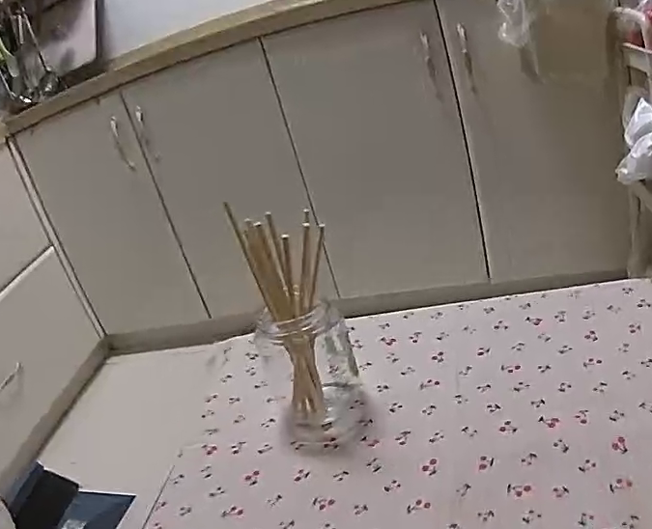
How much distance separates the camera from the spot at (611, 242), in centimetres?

126.5

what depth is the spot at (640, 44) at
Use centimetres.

89.6

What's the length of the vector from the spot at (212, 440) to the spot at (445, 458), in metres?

0.237

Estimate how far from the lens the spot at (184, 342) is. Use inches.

66.9

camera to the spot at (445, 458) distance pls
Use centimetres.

47.2

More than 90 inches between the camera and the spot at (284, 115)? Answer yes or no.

No

